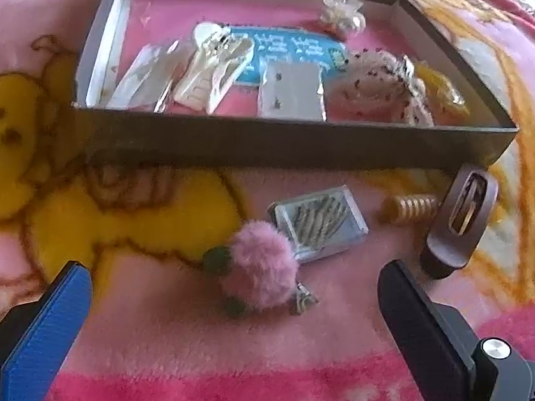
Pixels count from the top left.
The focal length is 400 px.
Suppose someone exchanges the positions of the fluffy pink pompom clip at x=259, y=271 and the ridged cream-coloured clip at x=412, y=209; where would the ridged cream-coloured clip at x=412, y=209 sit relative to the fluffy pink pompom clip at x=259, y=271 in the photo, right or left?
Left
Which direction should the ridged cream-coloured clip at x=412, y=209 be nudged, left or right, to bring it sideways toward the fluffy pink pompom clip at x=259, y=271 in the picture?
Left
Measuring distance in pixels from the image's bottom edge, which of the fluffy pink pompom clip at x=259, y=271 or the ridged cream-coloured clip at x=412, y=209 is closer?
The fluffy pink pompom clip
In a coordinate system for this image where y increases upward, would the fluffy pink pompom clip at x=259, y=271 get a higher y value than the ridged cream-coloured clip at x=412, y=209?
No
